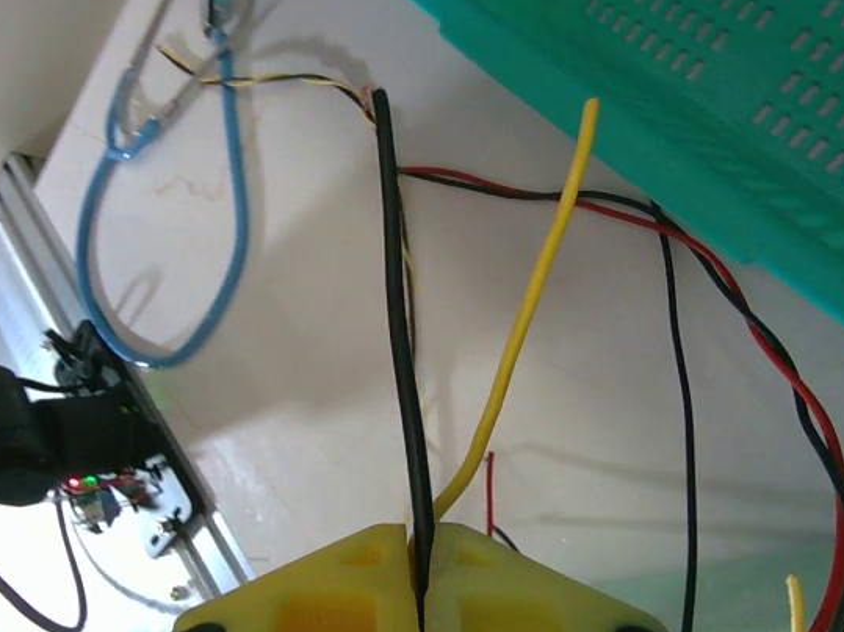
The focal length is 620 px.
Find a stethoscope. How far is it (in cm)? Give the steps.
Position in the image: (124, 144)
Edges: (128, 361), (228, 2)
Span in pixels = √((228 − 128)² + (361 − 2)²) = 373 px
Actual span ≈ 27.7 cm
Depth = focal length × actual span / span in pixels = 620 × 27.7 / 373 = 46.0 cm
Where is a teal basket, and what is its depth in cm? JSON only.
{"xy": [753, 82], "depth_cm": 26.2}
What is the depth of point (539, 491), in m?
0.313
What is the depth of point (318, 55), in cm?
39.3
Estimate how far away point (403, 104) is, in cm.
35.9
